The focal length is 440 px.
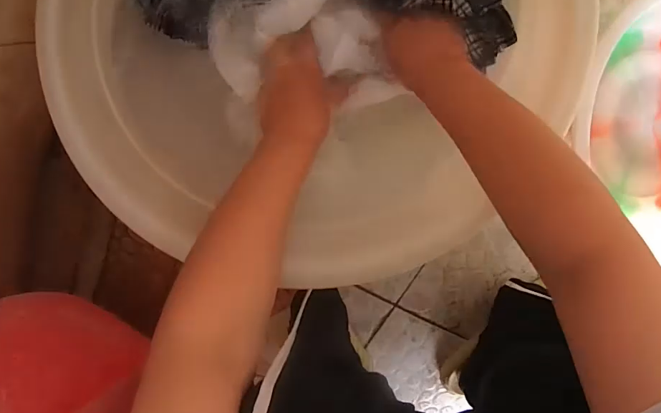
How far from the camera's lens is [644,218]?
52.9 centimetres

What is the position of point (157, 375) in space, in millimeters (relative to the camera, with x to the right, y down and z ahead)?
(-103, 97, 231)

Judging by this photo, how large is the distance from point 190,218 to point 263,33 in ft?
0.615

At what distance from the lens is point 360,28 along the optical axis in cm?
41.2

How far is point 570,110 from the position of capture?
318mm

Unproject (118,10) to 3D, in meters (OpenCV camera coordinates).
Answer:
(-0.218, -0.193, 0.375)

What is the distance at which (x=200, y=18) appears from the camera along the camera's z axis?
15.40 inches

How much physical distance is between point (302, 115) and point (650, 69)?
1.587 ft

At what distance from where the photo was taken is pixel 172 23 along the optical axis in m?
0.390

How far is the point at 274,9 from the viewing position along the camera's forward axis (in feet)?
1.261

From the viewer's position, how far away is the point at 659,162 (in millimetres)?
512

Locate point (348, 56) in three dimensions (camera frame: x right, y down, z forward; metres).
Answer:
(0.015, -0.148, 0.419)

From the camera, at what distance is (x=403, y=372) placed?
65.4 cm

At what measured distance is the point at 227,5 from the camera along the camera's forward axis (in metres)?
0.386
